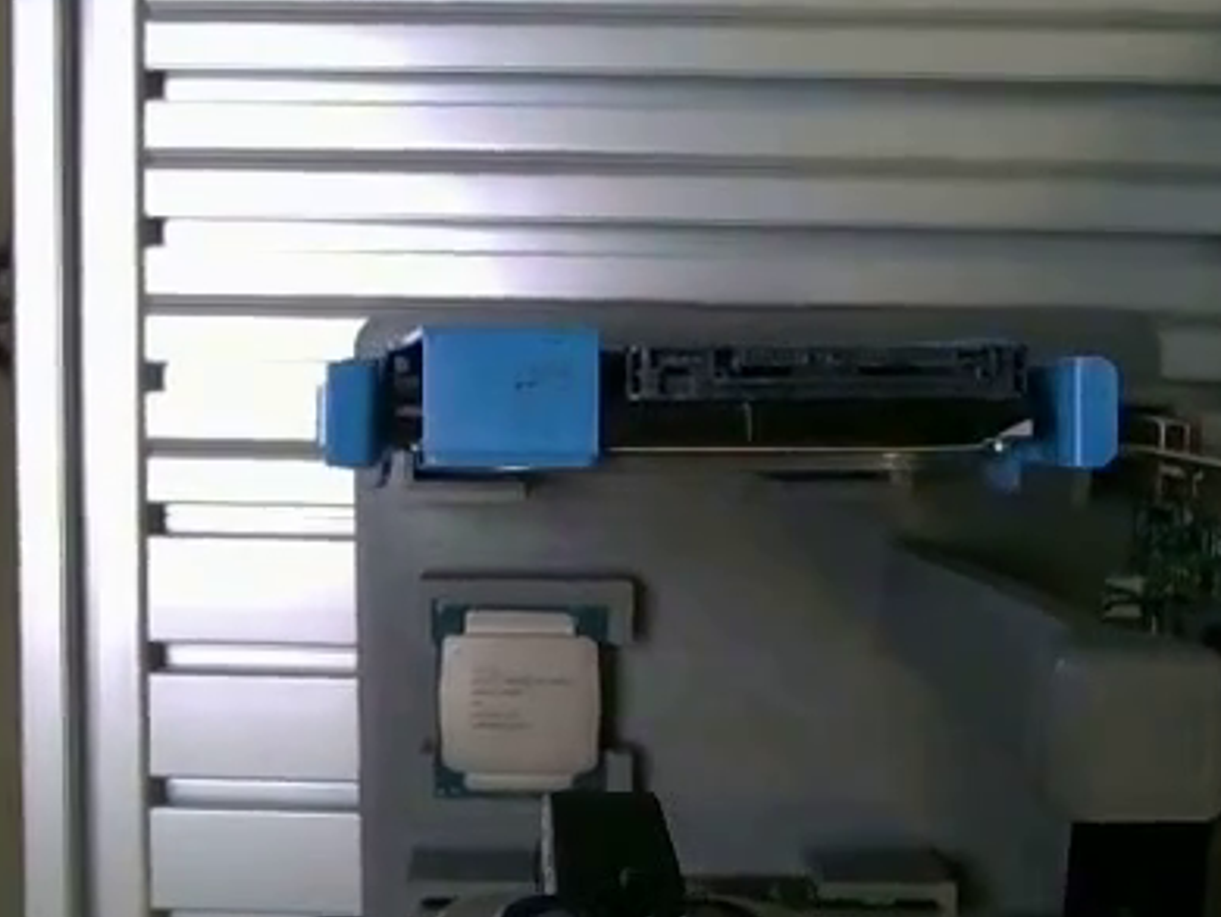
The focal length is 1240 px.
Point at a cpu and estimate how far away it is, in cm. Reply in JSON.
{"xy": [521, 696], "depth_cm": 31.8}
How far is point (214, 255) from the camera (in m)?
0.34
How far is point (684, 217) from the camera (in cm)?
33.1
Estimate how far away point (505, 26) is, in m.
0.33
